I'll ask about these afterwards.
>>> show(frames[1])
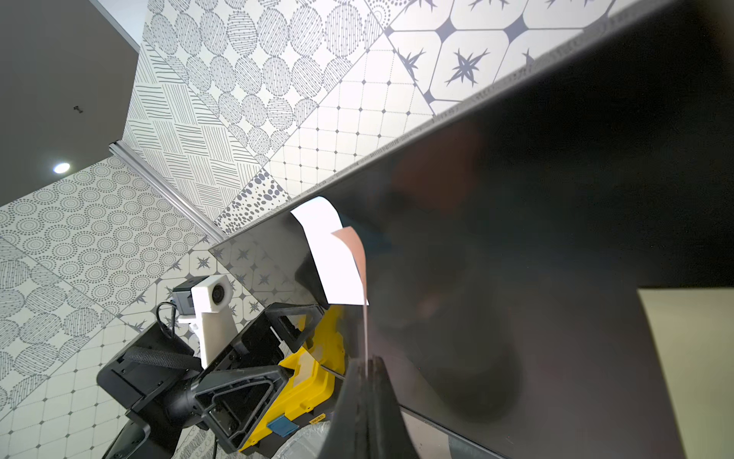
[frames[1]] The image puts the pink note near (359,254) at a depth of fourteen centimetres.
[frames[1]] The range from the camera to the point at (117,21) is sixty-nine centimetres.
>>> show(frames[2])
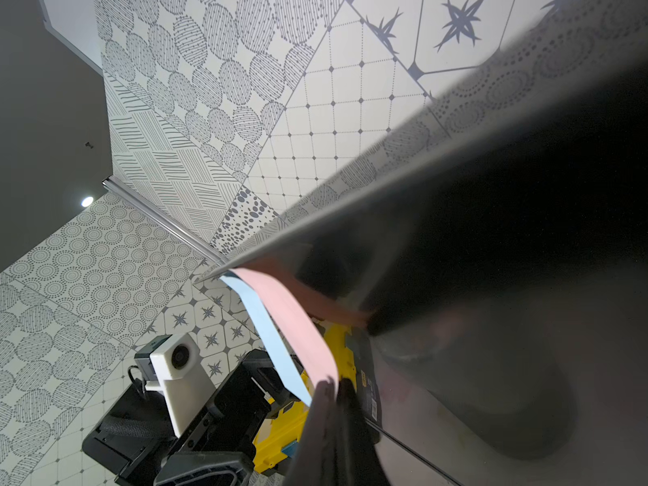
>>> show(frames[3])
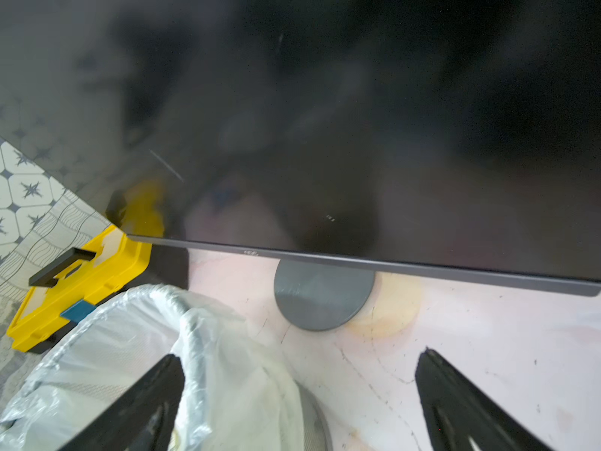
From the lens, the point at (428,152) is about fourteen centimetres away.
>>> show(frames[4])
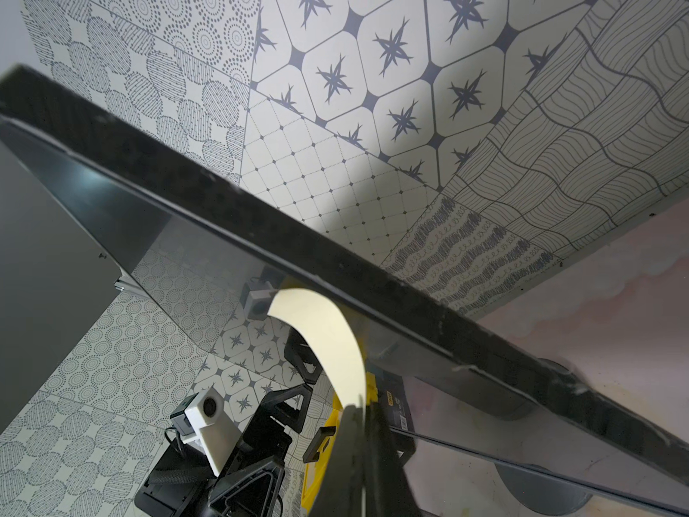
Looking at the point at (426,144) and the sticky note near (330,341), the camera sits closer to the sticky note near (330,341).
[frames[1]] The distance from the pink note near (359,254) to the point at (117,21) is one hundred centimetres.
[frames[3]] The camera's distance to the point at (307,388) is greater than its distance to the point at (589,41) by thirty centimetres.
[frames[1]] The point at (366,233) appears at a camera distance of sixteen centimetres.
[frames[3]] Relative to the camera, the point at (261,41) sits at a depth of thirteen centimetres.
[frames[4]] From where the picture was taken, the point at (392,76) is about thirty-eight centimetres away.
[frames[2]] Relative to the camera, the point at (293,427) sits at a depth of sixty-eight centimetres.
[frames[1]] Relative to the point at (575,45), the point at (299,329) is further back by twenty-nine centimetres.
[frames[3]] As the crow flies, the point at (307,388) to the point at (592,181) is thirty-eight centimetres.
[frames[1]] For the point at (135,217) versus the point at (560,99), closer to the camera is the point at (560,99).
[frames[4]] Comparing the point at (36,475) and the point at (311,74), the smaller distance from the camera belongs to the point at (311,74).
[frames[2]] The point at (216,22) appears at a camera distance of thirty-nine centimetres.
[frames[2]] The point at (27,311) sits sixty-nine centimetres from the camera.
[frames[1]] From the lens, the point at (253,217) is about eighty centimetres away.
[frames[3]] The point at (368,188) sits eighteen centimetres from the camera.
